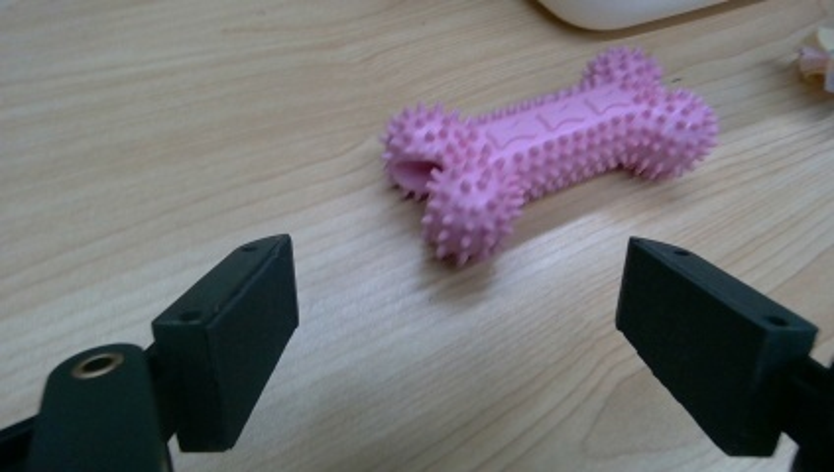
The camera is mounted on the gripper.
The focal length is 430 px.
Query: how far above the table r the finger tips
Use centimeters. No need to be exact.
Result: 3 cm.
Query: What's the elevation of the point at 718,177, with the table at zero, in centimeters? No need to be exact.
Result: 0 cm.
